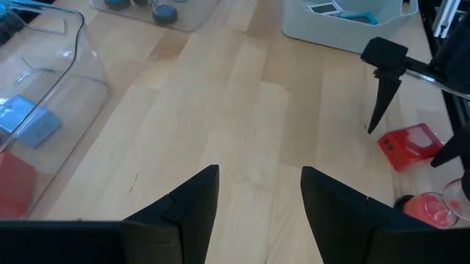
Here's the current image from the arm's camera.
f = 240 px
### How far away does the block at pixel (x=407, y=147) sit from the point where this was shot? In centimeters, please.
About 28.6 centimeters.

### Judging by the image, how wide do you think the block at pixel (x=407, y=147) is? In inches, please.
The block at pixel (x=407, y=147): about 2.4 inches.

